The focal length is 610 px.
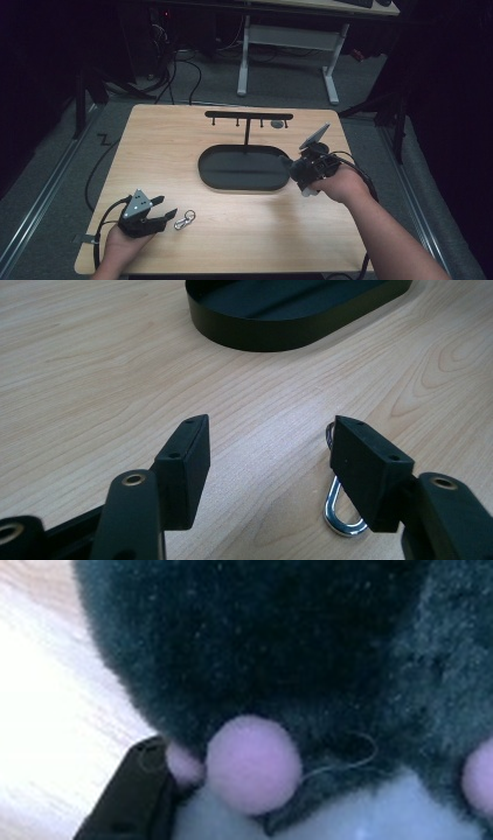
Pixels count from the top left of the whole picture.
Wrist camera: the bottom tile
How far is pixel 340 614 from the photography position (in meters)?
0.066

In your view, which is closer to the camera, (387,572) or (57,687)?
(387,572)

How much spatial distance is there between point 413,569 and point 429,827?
31 mm

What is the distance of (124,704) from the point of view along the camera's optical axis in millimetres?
224

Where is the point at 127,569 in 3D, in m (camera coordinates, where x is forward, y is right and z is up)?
(0.069, -0.013, 0.014)

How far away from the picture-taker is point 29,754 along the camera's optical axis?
0.749 feet

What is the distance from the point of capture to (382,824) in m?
0.071

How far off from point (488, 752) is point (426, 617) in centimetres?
1.9

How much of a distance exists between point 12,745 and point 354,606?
19.3 cm

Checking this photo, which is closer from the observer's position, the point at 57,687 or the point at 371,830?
the point at 371,830

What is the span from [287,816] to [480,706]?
0.026 meters

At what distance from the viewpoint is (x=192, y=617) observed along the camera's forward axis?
68mm

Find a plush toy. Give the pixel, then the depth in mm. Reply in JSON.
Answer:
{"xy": [346, 634], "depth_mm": 66}

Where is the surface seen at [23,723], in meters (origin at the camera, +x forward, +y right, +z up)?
(0.228, -0.082, -0.009)

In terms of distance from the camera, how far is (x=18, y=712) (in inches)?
8.96

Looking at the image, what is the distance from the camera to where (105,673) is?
0.224 meters

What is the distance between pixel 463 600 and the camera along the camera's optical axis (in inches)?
2.59
